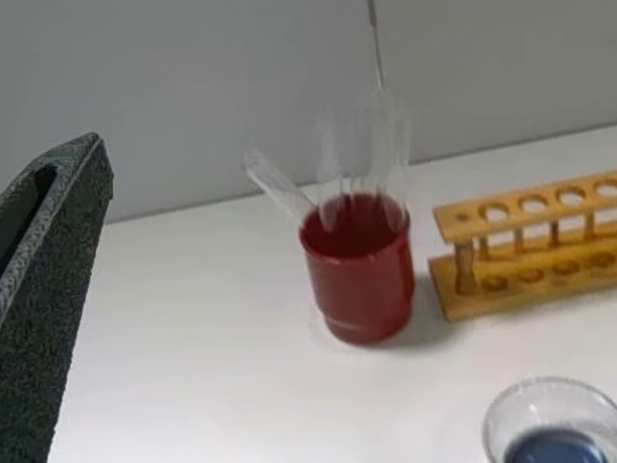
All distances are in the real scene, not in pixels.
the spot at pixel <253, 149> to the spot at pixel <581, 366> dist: 14.5 inches
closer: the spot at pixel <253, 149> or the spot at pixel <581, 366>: The spot at pixel <581, 366>
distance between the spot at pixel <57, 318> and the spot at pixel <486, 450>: 18.3 inches
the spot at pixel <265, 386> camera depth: 24.7 inches
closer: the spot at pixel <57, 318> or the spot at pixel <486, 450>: The spot at pixel <57, 318>
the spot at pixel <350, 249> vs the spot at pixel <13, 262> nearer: The spot at pixel <13, 262>
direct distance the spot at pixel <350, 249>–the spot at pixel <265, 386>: 4.8 inches
